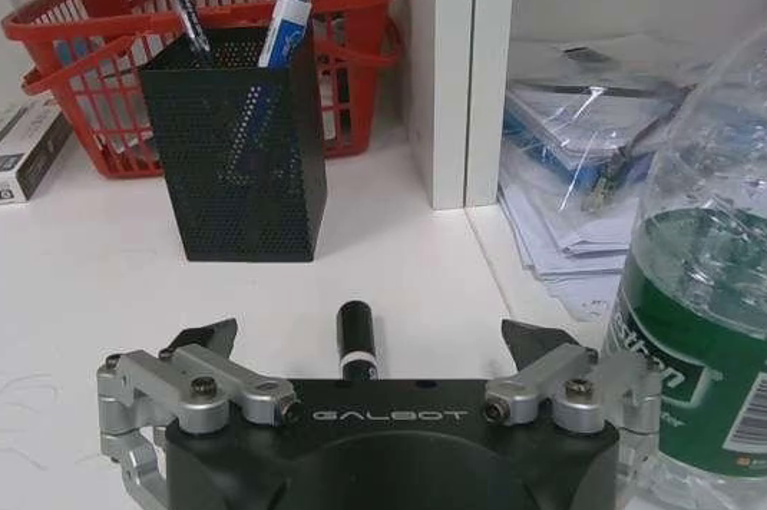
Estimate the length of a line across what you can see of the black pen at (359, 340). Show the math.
Real size ≈ 1.5 cm
Edge pixels: (337, 342), (372, 339)
Size in pixels = sqrt((372 - 337)^2 + (342 - 339)^2) = 35 px
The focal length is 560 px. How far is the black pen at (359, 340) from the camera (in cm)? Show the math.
Distance = focal length * real size / size in pixels = 560 * 1.5 / 35 = 24.0 cm
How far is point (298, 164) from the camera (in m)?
0.270
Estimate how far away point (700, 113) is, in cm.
14.3
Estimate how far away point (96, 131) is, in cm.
36.8
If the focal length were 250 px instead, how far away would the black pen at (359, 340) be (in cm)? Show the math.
Distance = focal length * real size / size in pixels = 250 * 1.5 / 35 = 10.7 cm
